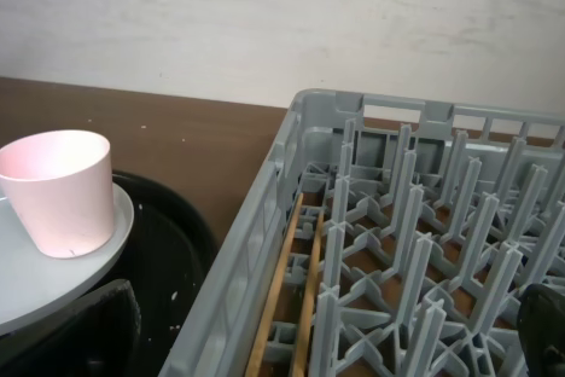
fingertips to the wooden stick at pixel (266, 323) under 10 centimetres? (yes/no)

No.

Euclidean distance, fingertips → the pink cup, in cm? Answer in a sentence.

The gap between the jaw tips and the pink cup is about 32.0 centimetres.

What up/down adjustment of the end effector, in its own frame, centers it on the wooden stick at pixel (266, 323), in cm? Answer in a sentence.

The up/down offset of the wooden stick at pixel (266, 323) from the tool axis, in the tool frame, is 13.6 centimetres down.

